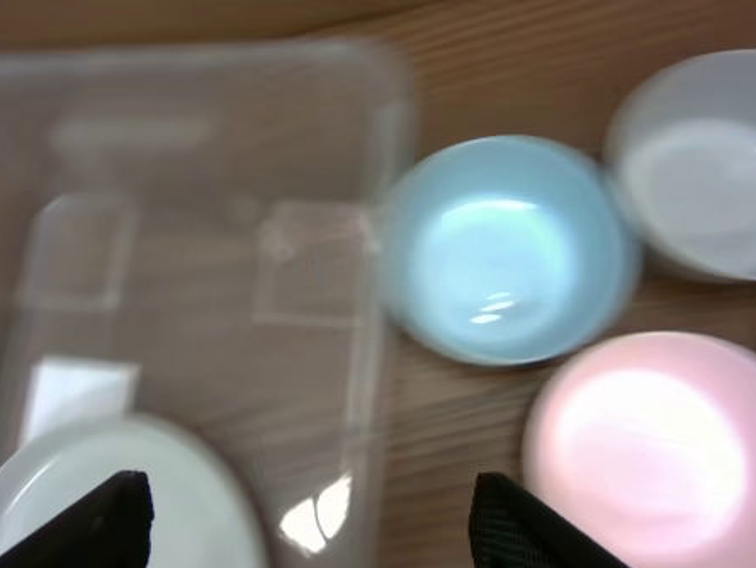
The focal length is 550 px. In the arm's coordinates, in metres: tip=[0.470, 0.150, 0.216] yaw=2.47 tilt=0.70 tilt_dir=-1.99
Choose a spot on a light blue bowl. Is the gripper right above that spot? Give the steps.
Light blue bowl: pixel (507, 244)
Where the gripper would land: (383, 461)
Gap right in the picture ≈ 0.075 m
Gap up in the picture ≈ 0.123 m
Picture right, in the arm's axes = (cos(yaw), sin(yaw)) = (cos(2.47), sin(2.47)) = (-0.783, 0.622)
Picture up, in the arm's axes = (-sin(yaw), cos(yaw)) = (-0.622, -0.783)
Move = gap right × picture right + gap up × picture up = 0.075 × (-0.783, 0.622) + 0.123 × (-0.622, -0.783) = (-0.135, -0.050) m
New position = tip + move = (0.470, 0.150) + (-0.135, -0.050) = (0.335, 0.100) m
Length of the move = √((-0.135)² + (-0.050)²) = 0.144 m
Lined up (within 0.02 m)? 0.144 ≥ 0.02, so no
